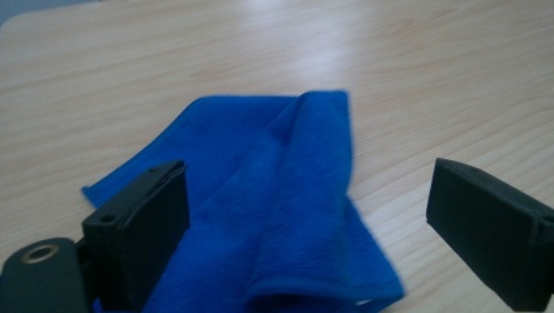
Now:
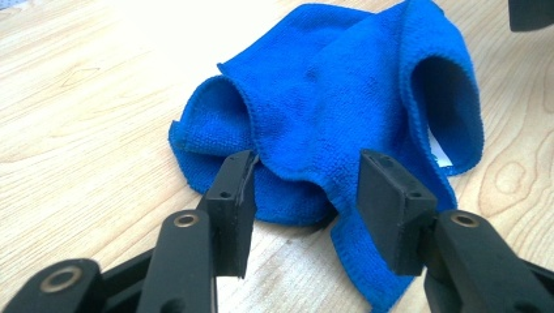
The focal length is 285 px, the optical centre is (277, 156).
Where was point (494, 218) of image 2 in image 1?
out of view
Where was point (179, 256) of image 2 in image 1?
on the gripper
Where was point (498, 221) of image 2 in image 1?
out of view
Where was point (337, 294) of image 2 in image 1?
out of view
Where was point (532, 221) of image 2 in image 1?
out of view
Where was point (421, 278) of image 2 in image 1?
out of view
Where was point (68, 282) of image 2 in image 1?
on the gripper
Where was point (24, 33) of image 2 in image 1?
out of view
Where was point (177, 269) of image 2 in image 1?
on the gripper
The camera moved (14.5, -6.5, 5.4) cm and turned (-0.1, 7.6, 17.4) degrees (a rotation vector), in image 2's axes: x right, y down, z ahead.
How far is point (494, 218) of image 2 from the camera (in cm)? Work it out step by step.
Match in image 1: out of view, so can't triangulate
Depth ≈ 14.5 cm
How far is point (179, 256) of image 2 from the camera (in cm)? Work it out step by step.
Match in image 1: it moves with the camera, so can't triangulate
Depth ≈ 5.7 cm
